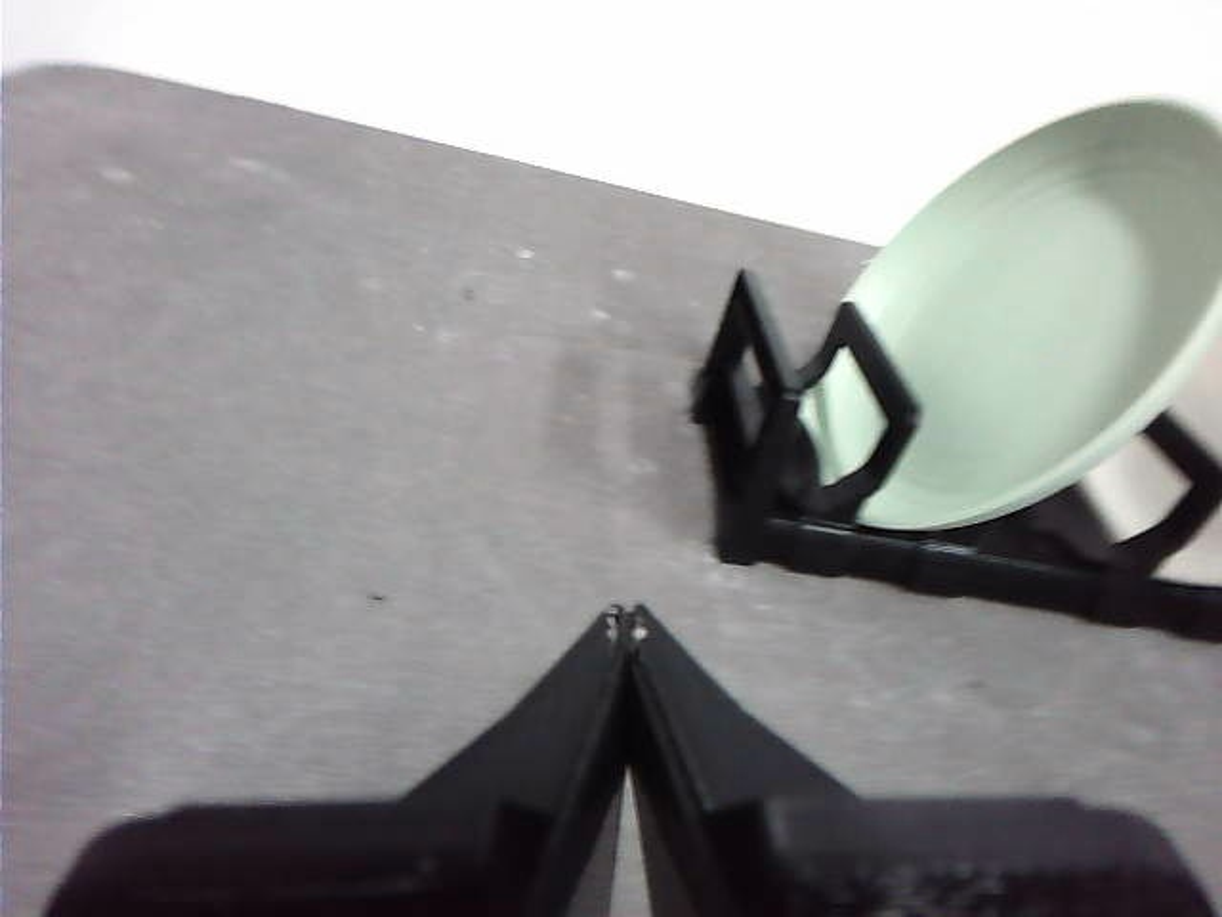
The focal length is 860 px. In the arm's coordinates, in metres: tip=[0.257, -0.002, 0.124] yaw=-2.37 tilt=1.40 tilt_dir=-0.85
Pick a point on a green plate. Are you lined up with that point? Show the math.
Green plate: pixel (1032, 316)
Where the gripper would land if lowered vertically: below the picture
Gap right in the picture: about 0.173 m
Gap up in the picture: about 0.239 m
Picture right, in the arm's axes = (cos(yaw), sin(yaw)) = (cos(-2.37), sin(-2.37)) = (-0.717, -0.697)
Picture up, in the arm's axes = (-sin(yaw), cos(yaw)) = (0.697, -0.717)
Move = gap right * picture right + gap up * picture up = 0.173 * (-0.717, -0.697) + 0.239 * (0.697, -0.717) = (0.043, -0.292) m
New position = tip + move = (0.257, -0.002) + (0.043, -0.292) = (0.300, -0.294) m
Length of the move = sqrt(0.043^2 + (-0.292)^2) = 0.295 m
Lined up (within 0.02 m)? 0.295 >= 0.02, so no
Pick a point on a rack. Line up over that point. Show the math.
Rack: pixel (917, 545)
Where the gripper would land if lowered vertically: below the picture
Gap right in the picture: about 0.147 m
Gap up in the picture: about 0.184 m
Picture right, in the arm's axes = (cos(yaw), sin(yaw)) = (cos(-2.37), sin(-2.37)) = (-0.717, -0.697)
Picture up, in the arm's axes = (-sin(yaw), cos(yaw)) = (0.697, -0.717)
Move = gap right * picture right + gap up * picture up = 0.147 * (-0.717, -0.697) + 0.184 * (0.697, -0.717) = (0.023, -0.234) m
New position = tip + move = (0.257, -0.002) + (0.023, -0.234) = (0.280, -0.236) m
Length of the move = sqrt(0.023^2 + (-0.234)^2) = 0.235 m
Already lined up (within 0.02 m)? 0.235 >= 0.02, so no
